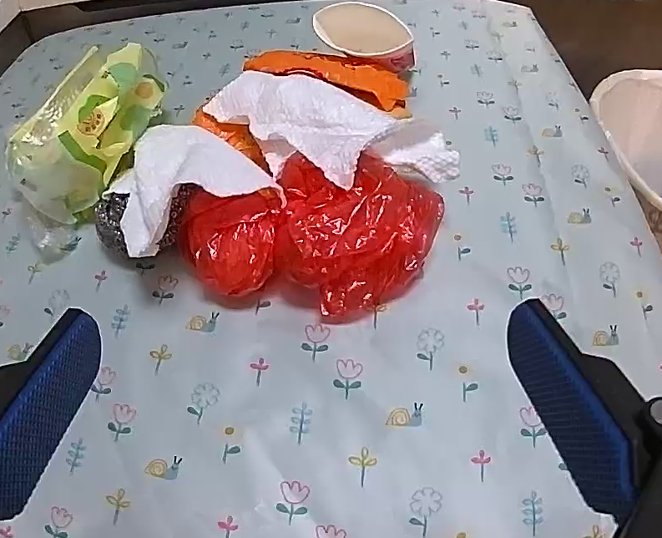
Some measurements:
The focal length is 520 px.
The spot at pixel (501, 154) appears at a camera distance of 39 cm.
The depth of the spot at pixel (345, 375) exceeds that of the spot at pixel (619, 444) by 22 cm.
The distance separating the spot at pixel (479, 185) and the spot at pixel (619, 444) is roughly 32 cm.
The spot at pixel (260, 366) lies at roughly 30 cm from the camera.
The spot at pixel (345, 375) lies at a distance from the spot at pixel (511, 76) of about 34 cm.
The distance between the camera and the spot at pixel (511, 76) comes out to 46 cm.
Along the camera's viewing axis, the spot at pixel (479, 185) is 37 cm out.
